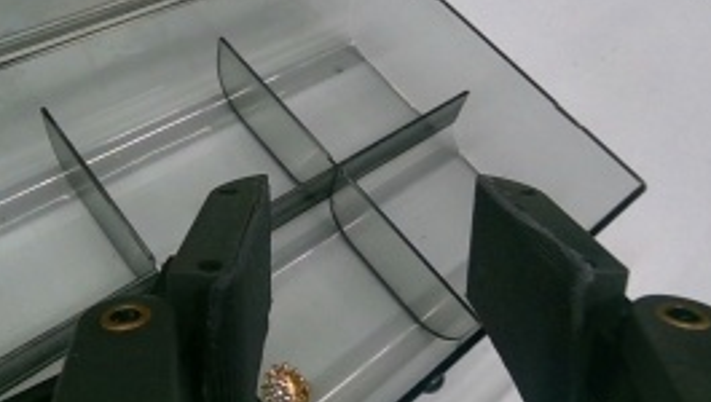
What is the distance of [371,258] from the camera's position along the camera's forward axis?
0.584 feet

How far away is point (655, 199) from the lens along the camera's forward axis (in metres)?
0.230

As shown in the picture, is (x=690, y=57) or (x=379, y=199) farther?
(x=690, y=57)

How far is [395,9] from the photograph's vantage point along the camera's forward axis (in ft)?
0.682

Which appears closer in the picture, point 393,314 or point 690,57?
point 393,314

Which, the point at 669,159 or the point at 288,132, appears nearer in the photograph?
the point at 288,132

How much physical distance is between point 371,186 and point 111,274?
8.7cm

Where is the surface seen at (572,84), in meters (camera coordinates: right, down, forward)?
(0.093, -0.050, 0.256)

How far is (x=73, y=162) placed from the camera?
0.156 m

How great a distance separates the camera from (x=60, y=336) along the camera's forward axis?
13.7cm

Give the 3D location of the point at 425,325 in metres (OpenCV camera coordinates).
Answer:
(0.021, 0.037, 0.172)

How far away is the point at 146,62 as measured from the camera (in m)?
0.178

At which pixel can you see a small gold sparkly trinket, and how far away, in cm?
(283,389), 14.5 cm

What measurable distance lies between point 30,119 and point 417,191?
0.122 meters

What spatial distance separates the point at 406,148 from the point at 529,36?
0.110 meters

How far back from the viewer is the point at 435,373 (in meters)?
0.122

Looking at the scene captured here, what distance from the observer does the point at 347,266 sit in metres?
0.179

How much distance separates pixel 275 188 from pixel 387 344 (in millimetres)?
61
